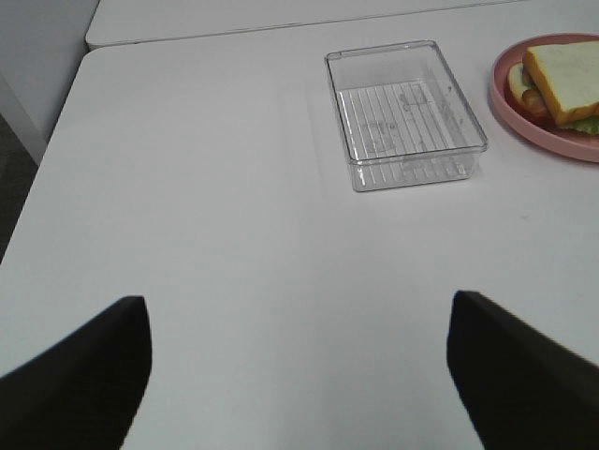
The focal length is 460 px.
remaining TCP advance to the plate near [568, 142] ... 351 millimeters
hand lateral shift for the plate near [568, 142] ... 275 millimeters right
